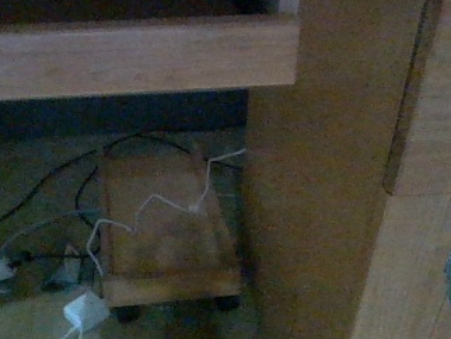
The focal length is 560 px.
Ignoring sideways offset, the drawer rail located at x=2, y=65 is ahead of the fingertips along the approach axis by 10 inches.
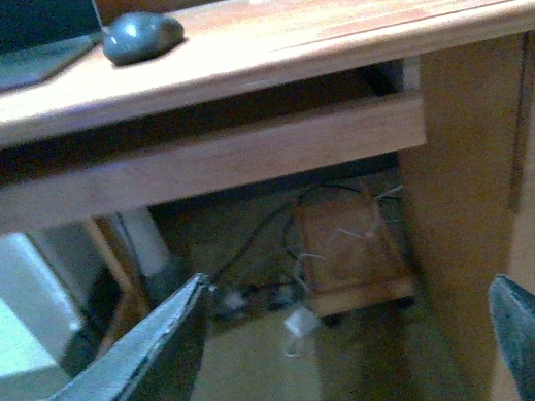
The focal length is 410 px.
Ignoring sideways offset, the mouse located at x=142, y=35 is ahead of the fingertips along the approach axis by 13 inches.
